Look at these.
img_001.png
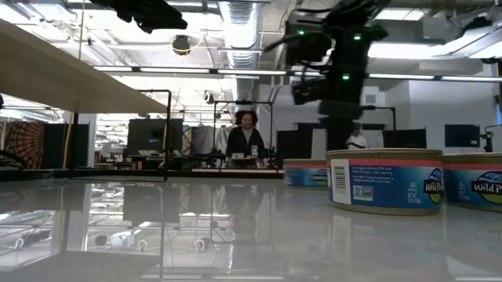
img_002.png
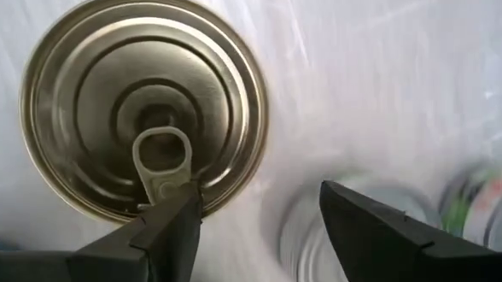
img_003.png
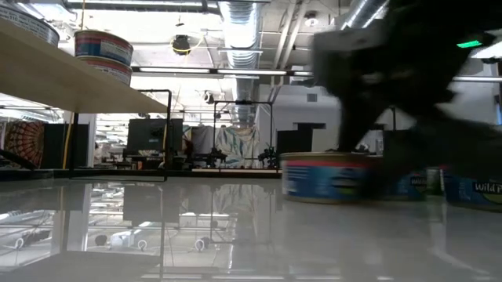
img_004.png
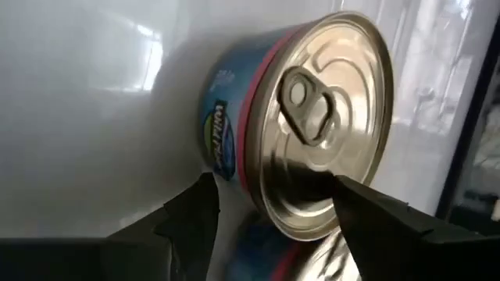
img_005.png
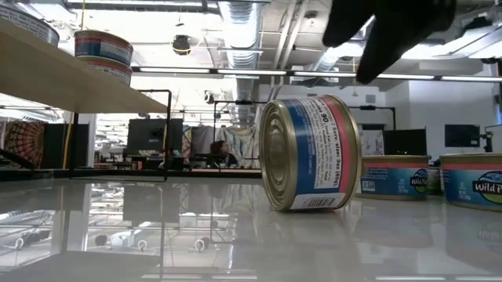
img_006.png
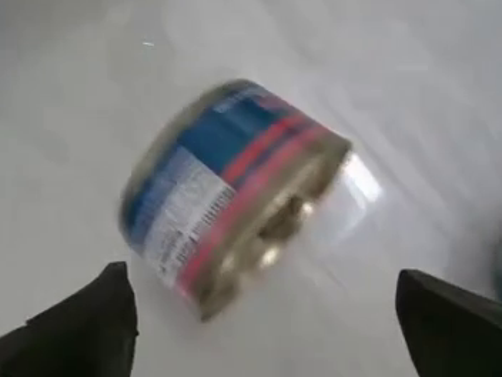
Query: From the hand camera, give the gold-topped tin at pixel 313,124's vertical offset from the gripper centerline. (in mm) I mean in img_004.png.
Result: 30 mm up
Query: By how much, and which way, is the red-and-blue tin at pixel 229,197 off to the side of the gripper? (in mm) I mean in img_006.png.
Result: 11 mm to the left
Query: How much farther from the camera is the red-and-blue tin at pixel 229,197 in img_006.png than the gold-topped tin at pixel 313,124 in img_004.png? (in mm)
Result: 29 mm
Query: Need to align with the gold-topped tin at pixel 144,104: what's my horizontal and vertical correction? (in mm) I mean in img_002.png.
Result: 58 mm to the left and 27 mm up
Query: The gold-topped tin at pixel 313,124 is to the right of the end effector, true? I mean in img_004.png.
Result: yep
